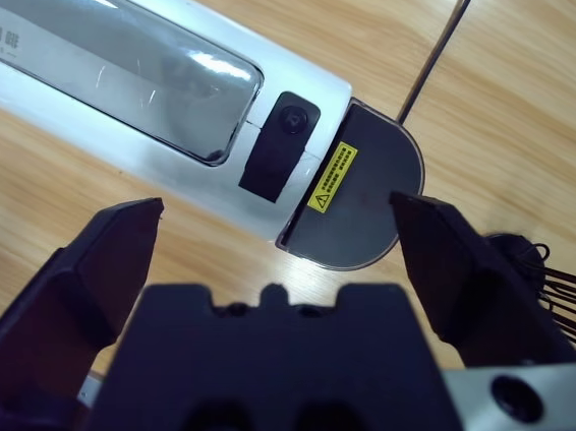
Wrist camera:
Before the grasp: does the small black button seen at (292, 117) fit within a 0.03 m grip aperture? (yes/no)
=> yes
